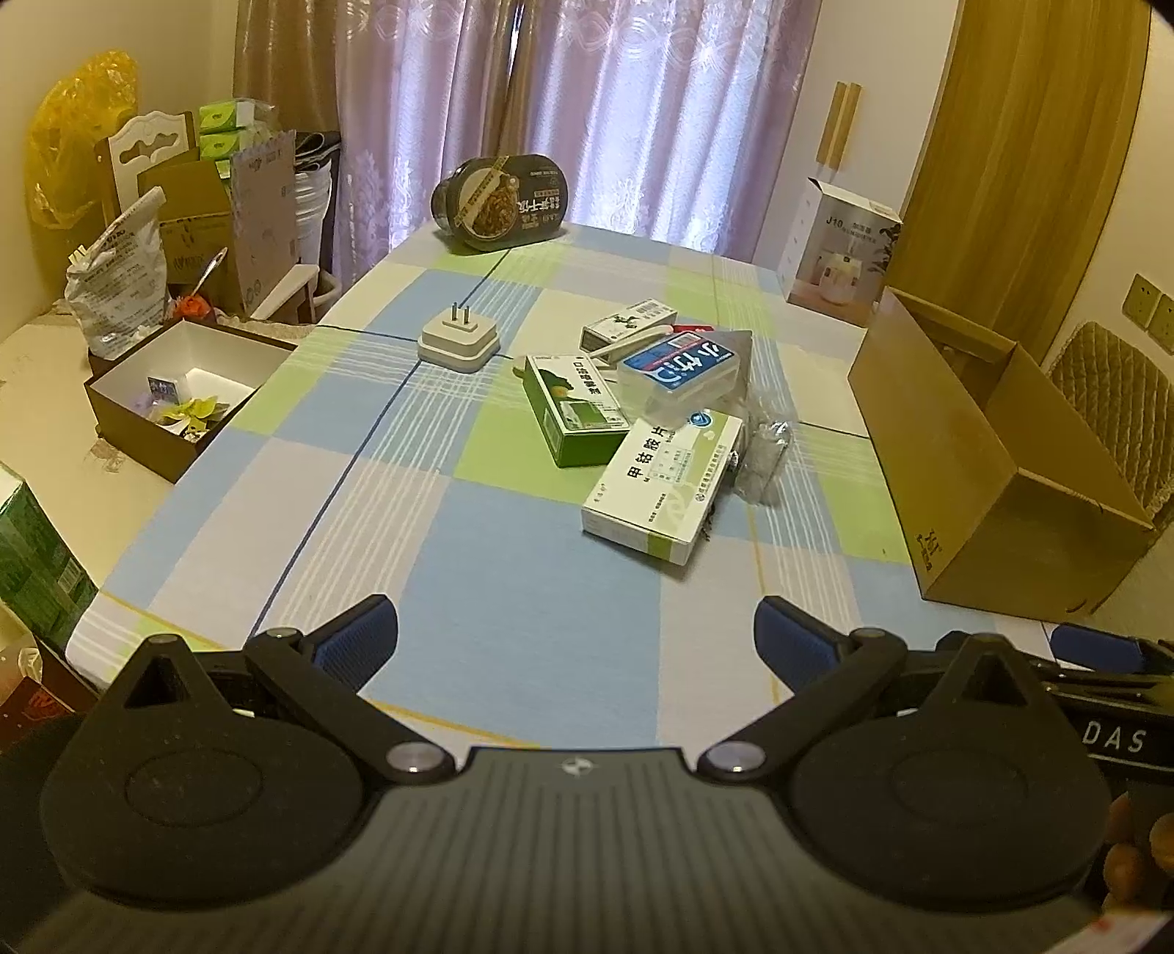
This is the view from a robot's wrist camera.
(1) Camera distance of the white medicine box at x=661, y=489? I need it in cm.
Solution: Looks like 34.6 centimetres.
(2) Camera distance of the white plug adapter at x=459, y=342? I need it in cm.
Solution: Looks like 45.2 centimetres.
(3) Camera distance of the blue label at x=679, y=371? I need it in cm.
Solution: Looks like 37.4 centimetres.
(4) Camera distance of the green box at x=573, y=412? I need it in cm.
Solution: Looks like 39.9 centimetres.
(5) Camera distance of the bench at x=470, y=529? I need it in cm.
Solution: Looks like 33.7 centimetres.
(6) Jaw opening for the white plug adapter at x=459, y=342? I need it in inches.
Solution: It measures about 2.7 inches.
